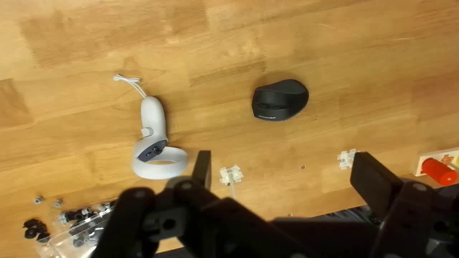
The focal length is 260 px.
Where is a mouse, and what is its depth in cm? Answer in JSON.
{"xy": [279, 102], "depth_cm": 44.4}
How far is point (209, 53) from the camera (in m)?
0.43
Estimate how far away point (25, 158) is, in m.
0.47
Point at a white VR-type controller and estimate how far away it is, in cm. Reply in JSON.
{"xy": [149, 143], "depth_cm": 43.6}
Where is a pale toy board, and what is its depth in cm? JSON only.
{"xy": [434, 154], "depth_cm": 58.1}
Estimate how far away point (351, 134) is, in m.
0.53
